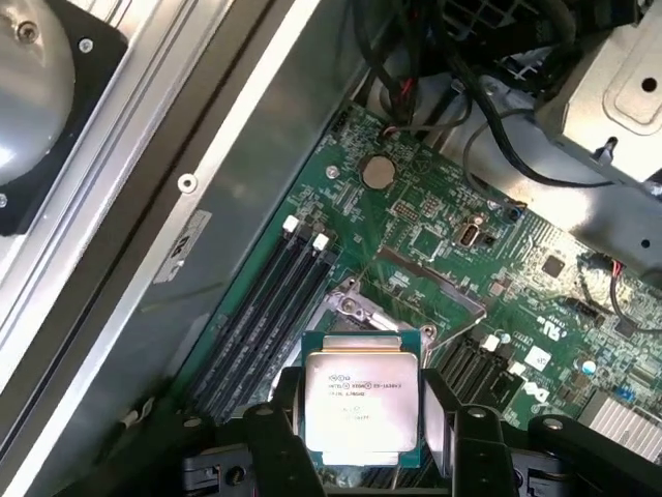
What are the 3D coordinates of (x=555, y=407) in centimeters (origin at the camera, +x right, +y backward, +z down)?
(14.2, -25.3, 9.7)

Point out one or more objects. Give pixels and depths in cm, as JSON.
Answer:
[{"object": "cpu", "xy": [360, 403], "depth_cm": 13.9}, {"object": "motherboard", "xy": [434, 237], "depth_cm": 25.3}, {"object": "metal-framed socket", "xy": [357, 307], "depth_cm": 24.8}]

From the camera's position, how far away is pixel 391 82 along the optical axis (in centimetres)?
21.4

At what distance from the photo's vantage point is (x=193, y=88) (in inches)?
4.00

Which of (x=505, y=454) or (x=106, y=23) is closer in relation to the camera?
(x=505, y=454)

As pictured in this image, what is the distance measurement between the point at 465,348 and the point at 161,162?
20.9 centimetres

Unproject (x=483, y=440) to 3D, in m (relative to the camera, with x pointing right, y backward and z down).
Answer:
(0.034, -0.091, 0.042)

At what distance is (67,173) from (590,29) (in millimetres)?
319

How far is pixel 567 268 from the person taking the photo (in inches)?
9.88

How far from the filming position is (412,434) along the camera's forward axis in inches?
5.42

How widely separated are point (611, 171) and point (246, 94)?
6.19 inches

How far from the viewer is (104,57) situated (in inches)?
10.87

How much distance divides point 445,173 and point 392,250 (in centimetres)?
5.8

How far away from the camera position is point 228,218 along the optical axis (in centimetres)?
17.8

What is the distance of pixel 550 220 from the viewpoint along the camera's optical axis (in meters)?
0.26

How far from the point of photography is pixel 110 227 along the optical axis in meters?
0.10

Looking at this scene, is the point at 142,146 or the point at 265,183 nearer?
the point at 265,183

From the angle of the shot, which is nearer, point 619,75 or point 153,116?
point 619,75
